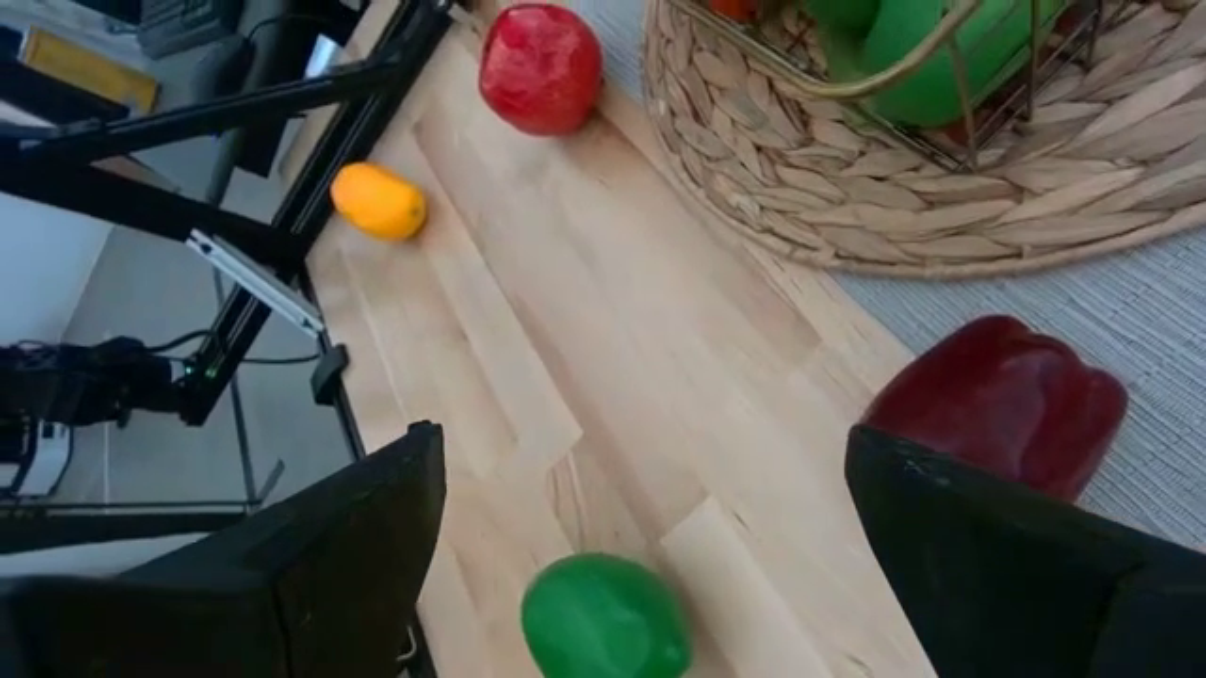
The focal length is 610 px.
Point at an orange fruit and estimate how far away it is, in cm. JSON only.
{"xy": [379, 200], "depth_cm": 50.1}
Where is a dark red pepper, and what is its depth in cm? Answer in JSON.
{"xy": [999, 398], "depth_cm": 19.0}
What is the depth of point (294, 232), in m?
0.654
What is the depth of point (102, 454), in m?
3.989
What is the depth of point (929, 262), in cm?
25.6
